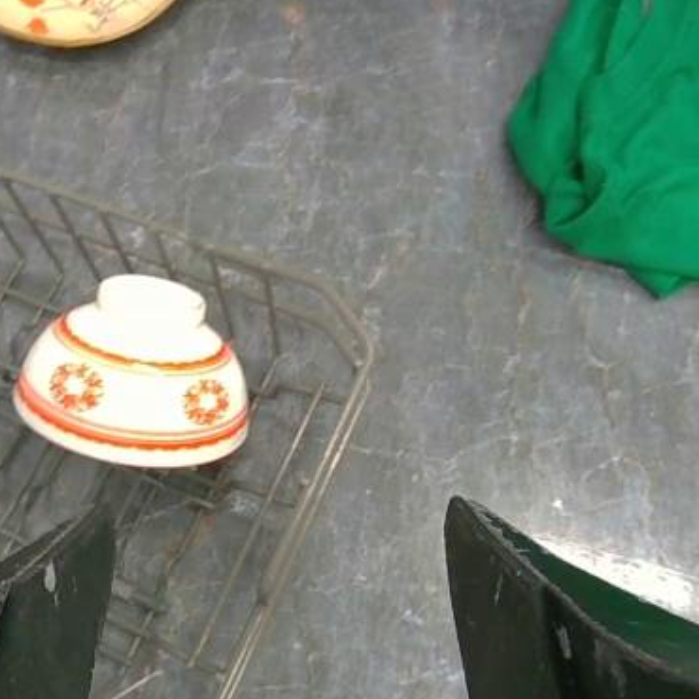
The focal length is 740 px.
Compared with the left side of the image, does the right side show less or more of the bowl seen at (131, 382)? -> less
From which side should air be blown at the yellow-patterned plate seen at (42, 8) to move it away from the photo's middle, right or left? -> right
